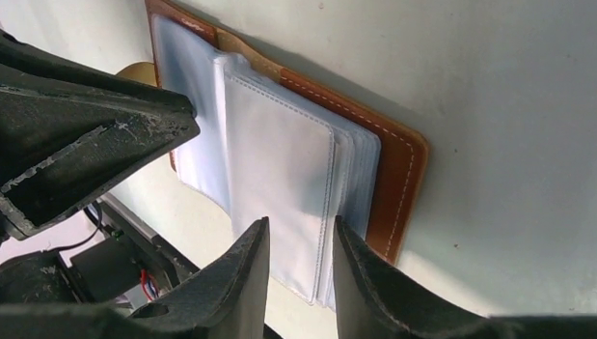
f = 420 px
Between point 142,226 and point 41,189, the one that lies farther from the camera is point 142,226.
The z-distance from the camera to point 116,190 is 45.7 centimetres.
From the lens, point 197,38 is about 17.7 centimetres away.
The depth of point 40,171 is 17.2 centimetres.
Point 293,123 lies at roughly 14.1 centimetres from the camera.
Going straight from point 197,38 to point 40,171 covers 8.5 centimetres.
In the real scene, point 41,189 and point 93,135 are separated by 3.2 centimetres, point to point.
